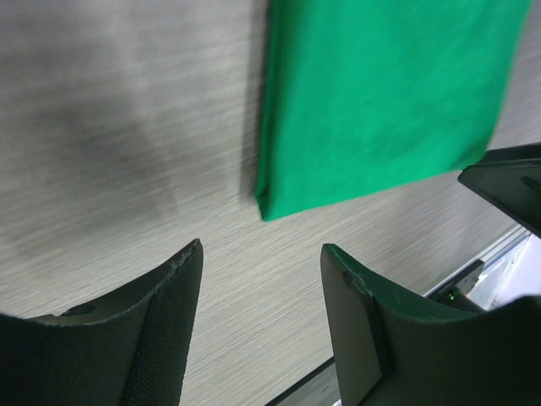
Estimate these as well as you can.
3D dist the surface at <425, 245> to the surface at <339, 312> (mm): 297
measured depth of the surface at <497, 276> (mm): 643
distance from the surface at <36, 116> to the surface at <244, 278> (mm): 145
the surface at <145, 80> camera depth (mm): 125
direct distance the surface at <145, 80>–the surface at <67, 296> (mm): 103
